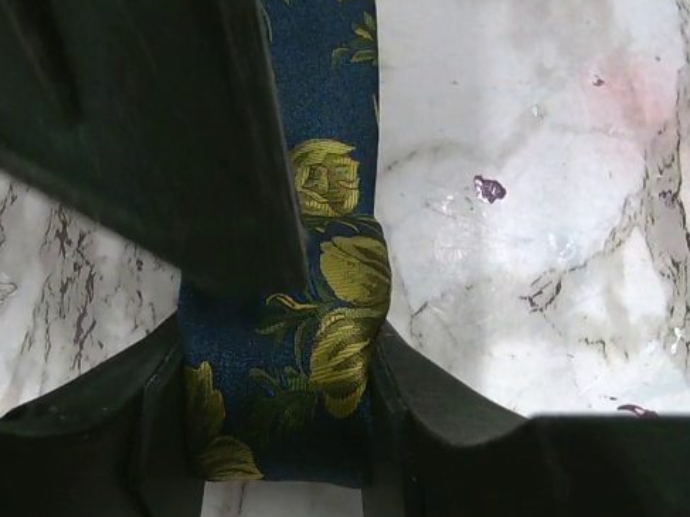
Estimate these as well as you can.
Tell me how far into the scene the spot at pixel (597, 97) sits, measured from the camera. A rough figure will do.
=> approximately 17 centimetres
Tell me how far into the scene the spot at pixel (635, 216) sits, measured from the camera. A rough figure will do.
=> approximately 17 centimetres
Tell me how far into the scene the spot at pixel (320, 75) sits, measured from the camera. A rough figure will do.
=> approximately 14 centimetres
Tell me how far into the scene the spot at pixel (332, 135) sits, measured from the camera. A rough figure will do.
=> approximately 13 centimetres
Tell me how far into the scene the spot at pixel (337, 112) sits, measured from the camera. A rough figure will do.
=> approximately 14 centimetres
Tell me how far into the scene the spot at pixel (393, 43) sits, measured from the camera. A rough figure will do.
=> approximately 17 centimetres
